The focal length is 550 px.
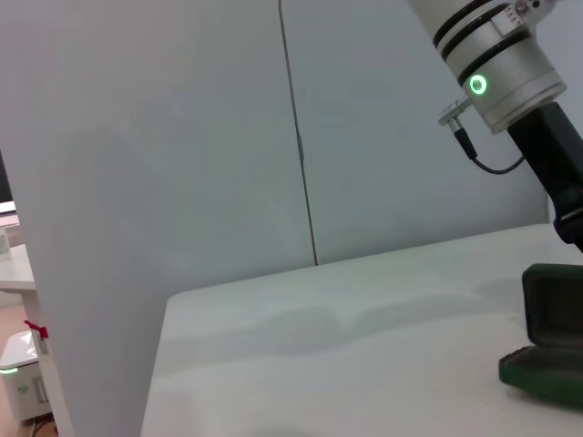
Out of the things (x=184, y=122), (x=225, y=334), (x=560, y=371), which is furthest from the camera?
(x=184, y=122)

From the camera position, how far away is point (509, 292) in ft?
2.10

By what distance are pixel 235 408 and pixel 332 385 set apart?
0.279 feet

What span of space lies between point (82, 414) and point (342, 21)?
2.268ft

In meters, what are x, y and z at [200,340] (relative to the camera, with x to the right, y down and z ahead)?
(-0.108, 0.134, 0.615)

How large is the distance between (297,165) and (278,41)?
0.18 meters

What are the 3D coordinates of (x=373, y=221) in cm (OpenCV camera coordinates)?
(12.1, 0.3, 87.0)

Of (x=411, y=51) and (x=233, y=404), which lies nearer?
(x=233, y=404)

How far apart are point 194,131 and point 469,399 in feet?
1.70

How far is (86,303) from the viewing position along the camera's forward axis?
2.606 ft

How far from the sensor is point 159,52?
2.455 ft

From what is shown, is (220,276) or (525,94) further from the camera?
(220,276)

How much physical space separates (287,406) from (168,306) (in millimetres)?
336

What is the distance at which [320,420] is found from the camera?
1.409 ft

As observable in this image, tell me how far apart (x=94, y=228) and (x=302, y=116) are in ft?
1.10

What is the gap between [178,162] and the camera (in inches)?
30.82

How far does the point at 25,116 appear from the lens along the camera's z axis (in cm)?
72.7

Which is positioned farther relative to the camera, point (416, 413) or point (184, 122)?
point (184, 122)

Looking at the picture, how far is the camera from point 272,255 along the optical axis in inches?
33.20

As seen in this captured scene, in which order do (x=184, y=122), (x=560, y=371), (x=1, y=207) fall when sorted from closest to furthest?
(x=560, y=371), (x=184, y=122), (x=1, y=207)

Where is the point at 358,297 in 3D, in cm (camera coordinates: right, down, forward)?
(7.6, 9.7, 68.8)

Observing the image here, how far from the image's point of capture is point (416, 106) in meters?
0.85

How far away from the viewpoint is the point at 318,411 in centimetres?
44.2
